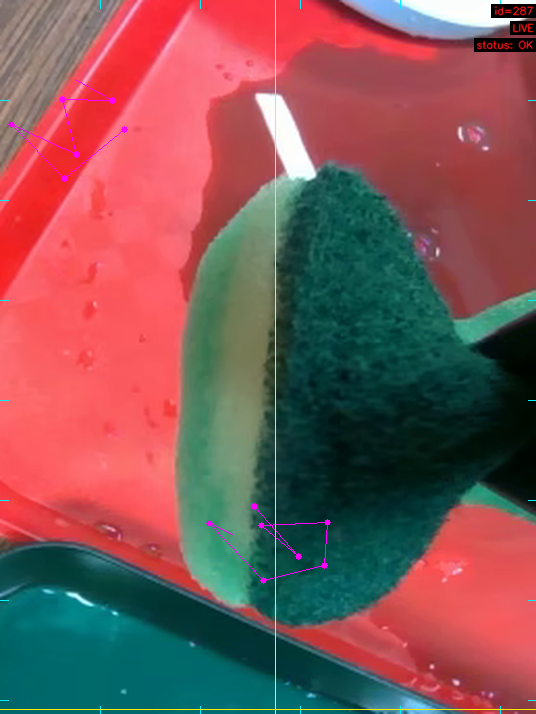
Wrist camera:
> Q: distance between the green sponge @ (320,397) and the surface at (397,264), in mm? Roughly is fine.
Somewhere around 20 mm.
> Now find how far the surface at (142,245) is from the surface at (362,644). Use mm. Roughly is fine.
My estimate is 144 mm.
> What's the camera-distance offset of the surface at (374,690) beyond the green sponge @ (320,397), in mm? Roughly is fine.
121 mm, approximately.
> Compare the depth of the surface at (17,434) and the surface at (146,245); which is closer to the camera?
The surface at (17,434), by the look of it.
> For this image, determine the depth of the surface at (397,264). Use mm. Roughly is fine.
Somewhere near 79 mm.
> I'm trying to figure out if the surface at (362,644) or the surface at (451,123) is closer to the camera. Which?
Should be the surface at (362,644).
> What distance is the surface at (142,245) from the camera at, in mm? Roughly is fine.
It's about 222 mm away.
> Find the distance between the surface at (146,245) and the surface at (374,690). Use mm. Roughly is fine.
Roughly 154 mm in a straight line.
